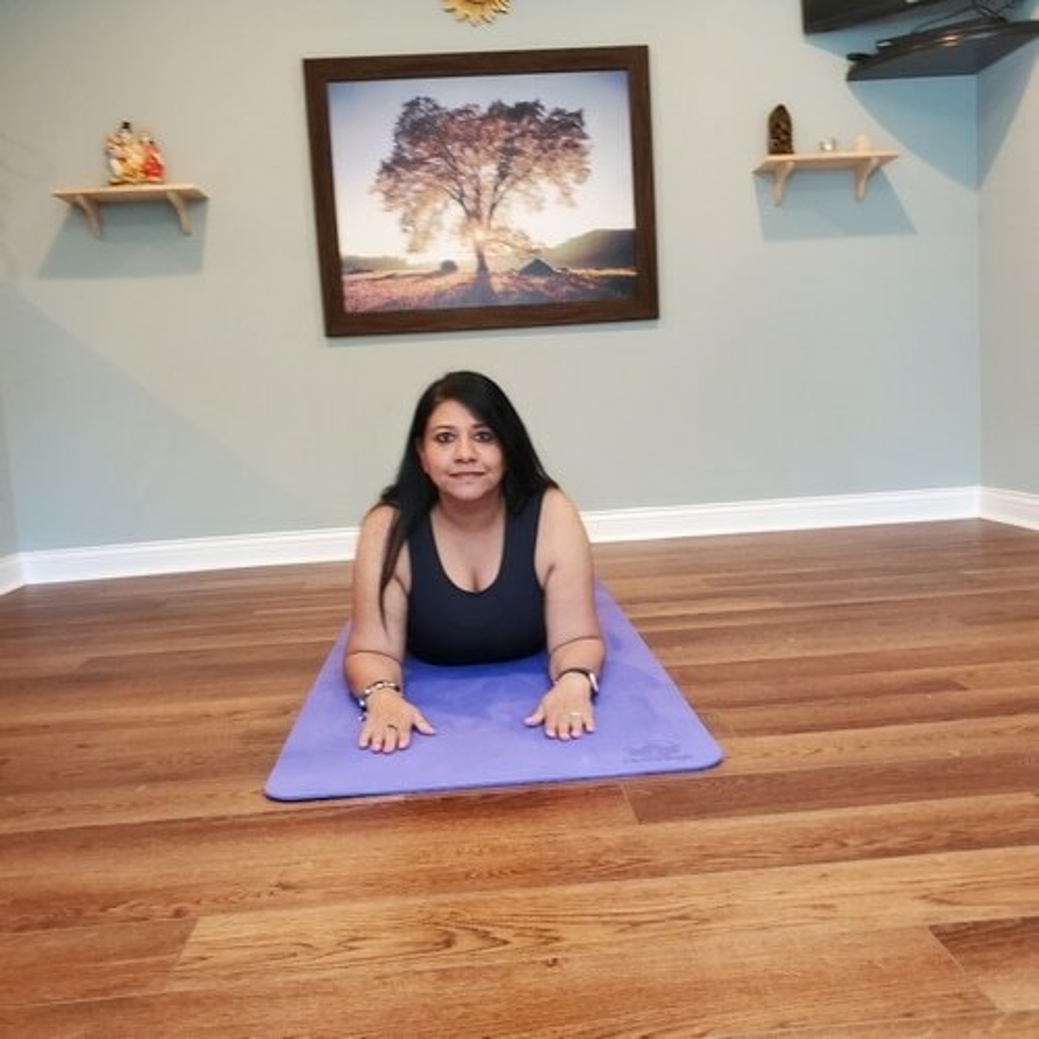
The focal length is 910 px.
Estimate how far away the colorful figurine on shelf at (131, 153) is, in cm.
338.9
